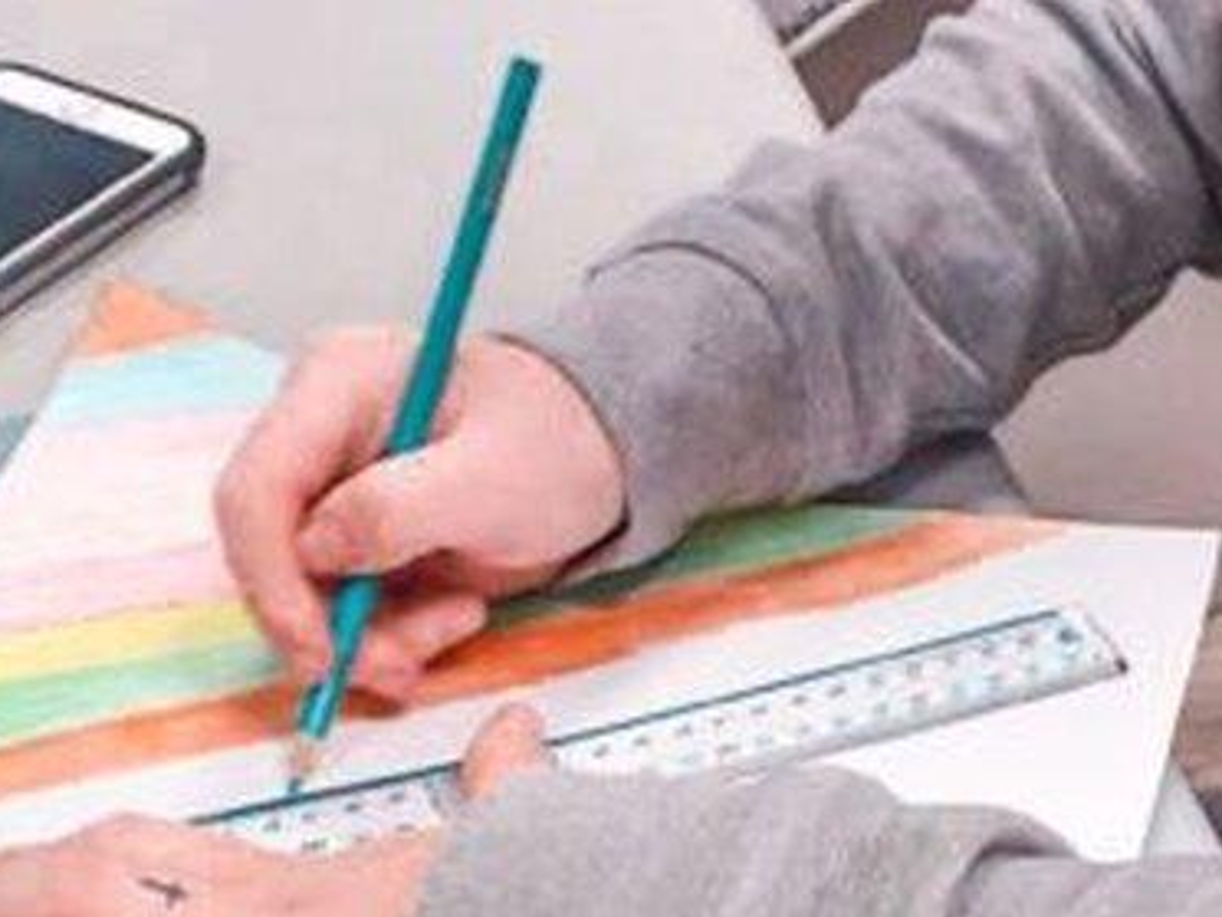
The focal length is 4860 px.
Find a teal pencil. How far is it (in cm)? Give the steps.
Position in the image: (422, 386)
Edge pixels: (297, 787), (527, 57)
Size in pixels = √((527 − 297)² + (787 − 57)²) = 765 px
True size ≈ 17.4 cm
Distance = focal length × true size ÷ size in pixels = 4860 × 17.4 ÷ 765 = 110.5 cm
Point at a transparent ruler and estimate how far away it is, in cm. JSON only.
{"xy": [648, 747], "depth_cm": 104.6}
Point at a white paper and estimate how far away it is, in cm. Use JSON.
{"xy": [941, 764], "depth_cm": 103.7}
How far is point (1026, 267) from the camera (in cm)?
118.7
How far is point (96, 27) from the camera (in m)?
1.279
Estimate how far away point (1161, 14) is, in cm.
121.7
